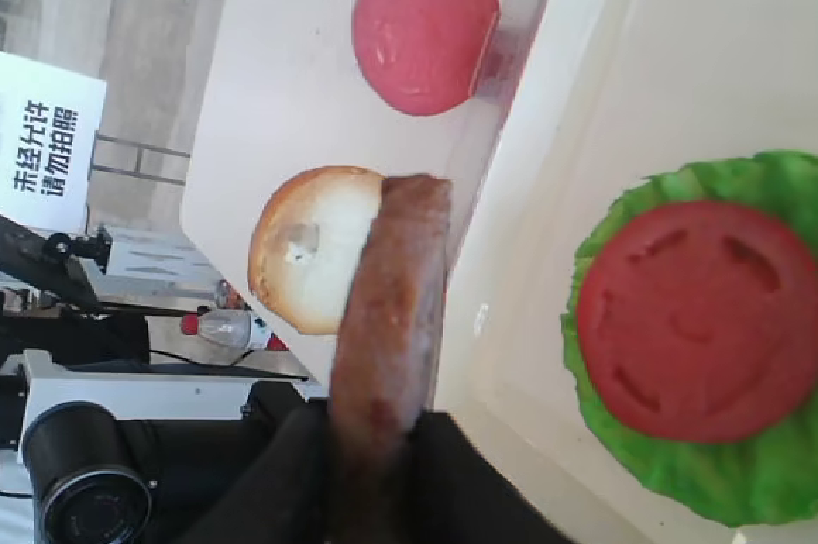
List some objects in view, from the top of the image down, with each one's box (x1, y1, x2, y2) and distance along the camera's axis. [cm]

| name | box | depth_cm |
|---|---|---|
| white tray | [182, 0, 543, 383] | 56.6 |
| red tomato slice | [353, 0, 501, 116] | 33.4 |
| green lettuce leaf | [563, 151, 818, 527] | 21.1 |
| bread bun | [248, 166, 384, 335] | 35.4 |
| red tomato slice | [578, 202, 818, 443] | 22.6 |
| plastic bottle | [181, 309, 288, 351] | 120.9 |

